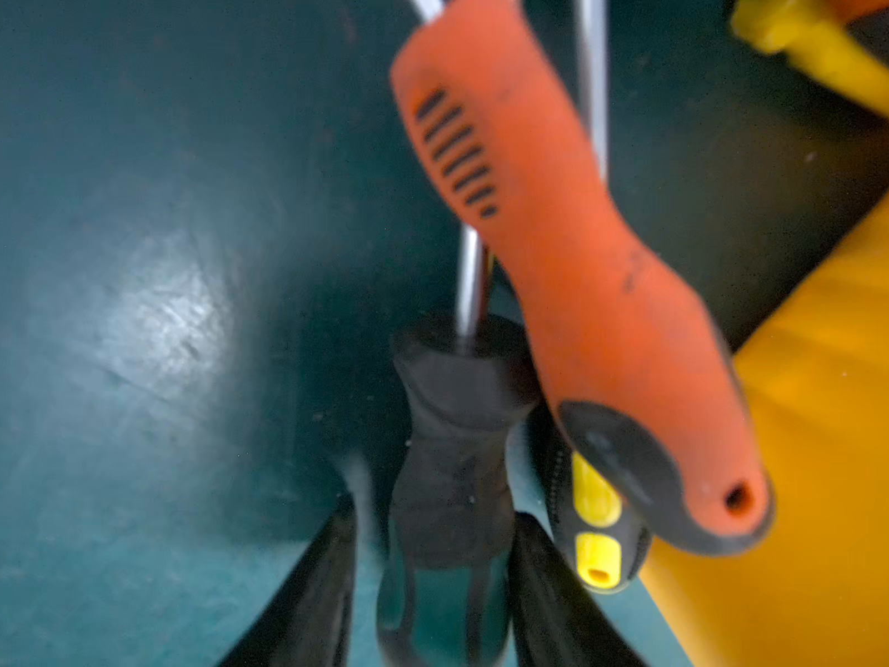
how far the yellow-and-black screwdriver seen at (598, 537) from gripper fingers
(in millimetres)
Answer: That's about 39mm.
